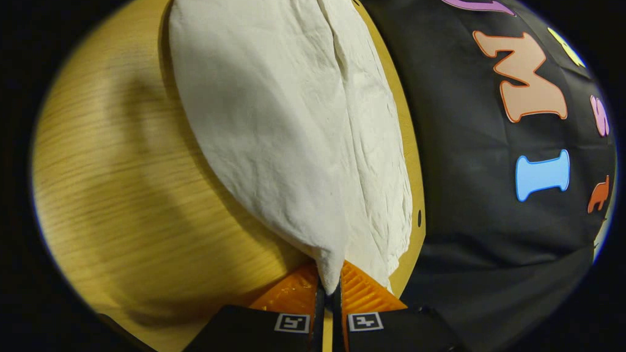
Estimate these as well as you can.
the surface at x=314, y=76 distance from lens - 5.0 in
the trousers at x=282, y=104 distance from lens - 3.5 in
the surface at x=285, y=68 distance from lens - 4.1 in
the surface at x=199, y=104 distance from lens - 2.7 in
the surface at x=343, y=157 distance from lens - 5.8 in
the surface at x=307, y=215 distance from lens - 4.0 in
